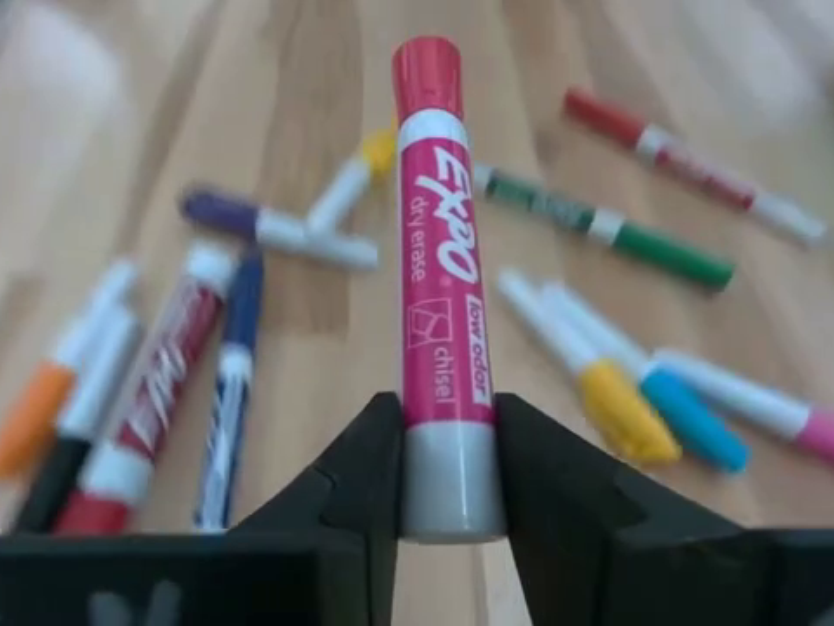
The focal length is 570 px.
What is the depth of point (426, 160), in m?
0.124
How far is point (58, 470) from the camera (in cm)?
16.6
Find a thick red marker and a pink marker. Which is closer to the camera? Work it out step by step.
Thick red marker: pixel (659, 148), depth ≈ 27.2 cm
Pink marker: pixel (450, 475), depth ≈ 8.9 cm
Depths: 8.9 < 27.2
Answer: pink marker
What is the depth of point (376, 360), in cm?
20.4
